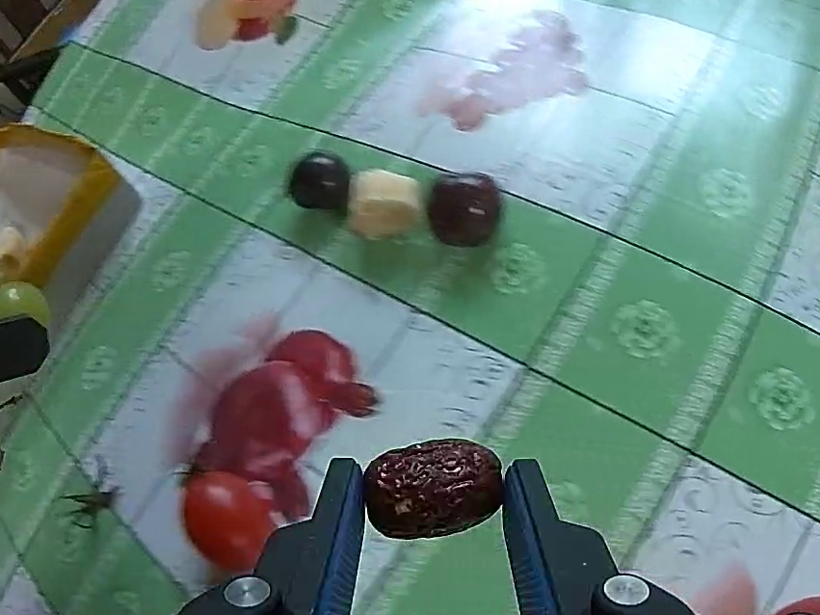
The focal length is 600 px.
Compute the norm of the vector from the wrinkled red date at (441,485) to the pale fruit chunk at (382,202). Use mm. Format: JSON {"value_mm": 130}
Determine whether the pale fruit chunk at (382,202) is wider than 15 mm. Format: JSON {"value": true}
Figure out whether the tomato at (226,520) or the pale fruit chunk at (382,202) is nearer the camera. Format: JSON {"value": "tomato"}
